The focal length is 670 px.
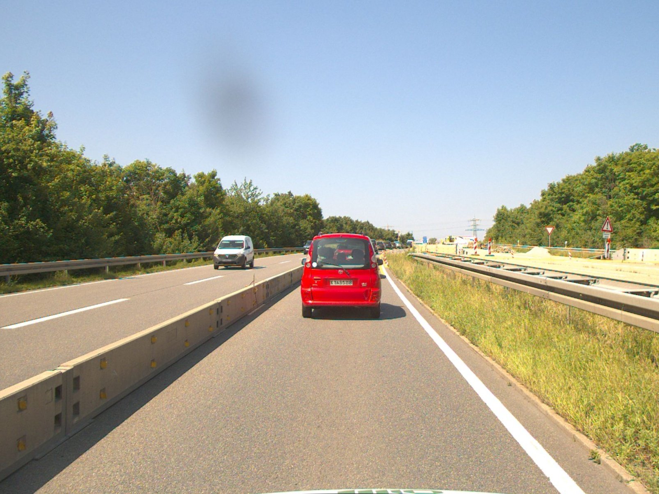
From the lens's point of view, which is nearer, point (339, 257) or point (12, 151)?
point (339, 257)

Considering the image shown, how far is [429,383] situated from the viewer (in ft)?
23.8

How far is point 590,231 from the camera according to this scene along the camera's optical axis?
69.5 metres

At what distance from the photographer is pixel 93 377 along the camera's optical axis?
5.59 metres

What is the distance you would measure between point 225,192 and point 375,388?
197ft

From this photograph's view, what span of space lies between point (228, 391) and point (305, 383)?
85cm

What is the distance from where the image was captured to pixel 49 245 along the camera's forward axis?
26890 mm

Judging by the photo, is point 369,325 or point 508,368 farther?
point 369,325

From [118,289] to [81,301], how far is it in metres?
4.45

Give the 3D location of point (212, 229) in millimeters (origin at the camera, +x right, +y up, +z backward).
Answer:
(-9953, 1398, -57017)

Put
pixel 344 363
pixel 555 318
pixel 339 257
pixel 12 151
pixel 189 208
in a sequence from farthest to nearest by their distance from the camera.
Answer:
pixel 189 208 → pixel 12 151 → pixel 339 257 → pixel 555 318 → pixel 344 363

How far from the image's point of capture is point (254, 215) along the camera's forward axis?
7352 centimetres

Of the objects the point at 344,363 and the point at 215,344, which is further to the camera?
the point at 215,344

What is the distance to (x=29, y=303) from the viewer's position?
16286 mm

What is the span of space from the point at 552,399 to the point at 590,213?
7348 cm

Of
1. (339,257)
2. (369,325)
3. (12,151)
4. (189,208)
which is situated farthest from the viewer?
(189,208)

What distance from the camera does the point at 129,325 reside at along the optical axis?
12.2m

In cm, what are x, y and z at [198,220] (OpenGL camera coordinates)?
(-1066, 207, -5480)

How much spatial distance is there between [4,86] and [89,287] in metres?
12.0

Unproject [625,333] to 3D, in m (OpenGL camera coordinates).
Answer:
(3.31, -0.92, -7.30)

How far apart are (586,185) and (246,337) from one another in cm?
7467

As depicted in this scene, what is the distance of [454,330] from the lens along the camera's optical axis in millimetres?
11457

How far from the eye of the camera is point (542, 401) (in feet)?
20.3
